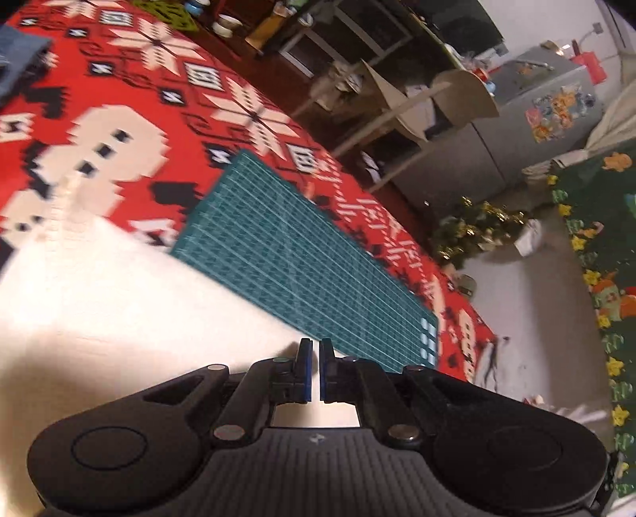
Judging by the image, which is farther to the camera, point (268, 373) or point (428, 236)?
point (428, 236)

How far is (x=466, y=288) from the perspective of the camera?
1.348 metres

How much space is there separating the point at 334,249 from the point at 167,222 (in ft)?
0.475

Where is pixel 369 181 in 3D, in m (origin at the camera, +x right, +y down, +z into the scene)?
(0.273, -0.508, 1.496)

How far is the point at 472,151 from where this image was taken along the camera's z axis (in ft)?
4.469

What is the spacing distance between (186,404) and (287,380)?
4.1cm

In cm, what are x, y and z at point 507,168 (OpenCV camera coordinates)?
(109.0, -62.6, 136.7)

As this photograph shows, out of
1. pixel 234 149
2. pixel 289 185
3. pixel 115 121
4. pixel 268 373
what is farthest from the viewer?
pixel 289 185

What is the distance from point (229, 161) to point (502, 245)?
165.1cm

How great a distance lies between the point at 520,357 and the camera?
438mm

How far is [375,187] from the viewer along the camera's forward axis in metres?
1.307

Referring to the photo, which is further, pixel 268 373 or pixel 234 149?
pixel 234 149

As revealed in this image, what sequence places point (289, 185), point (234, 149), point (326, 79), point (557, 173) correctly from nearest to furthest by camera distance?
1. point (234, 149)
2. point (289, 185)
3. point (557, 173)
4. point (326, 79)

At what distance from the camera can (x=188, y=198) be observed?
171 millimetres

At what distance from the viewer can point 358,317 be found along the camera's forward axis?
0.250 meters

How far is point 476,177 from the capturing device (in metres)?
1.485

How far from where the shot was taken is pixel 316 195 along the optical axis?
0.271m

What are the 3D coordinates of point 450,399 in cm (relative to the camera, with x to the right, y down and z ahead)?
(4.0, 3.7, 7.7)

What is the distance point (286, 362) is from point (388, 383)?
0.138 feet

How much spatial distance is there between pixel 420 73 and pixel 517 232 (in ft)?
3.368

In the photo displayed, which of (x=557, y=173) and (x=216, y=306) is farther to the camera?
(x=557, y=173)

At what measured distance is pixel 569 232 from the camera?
0.958 meters

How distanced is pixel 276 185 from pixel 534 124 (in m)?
1.639
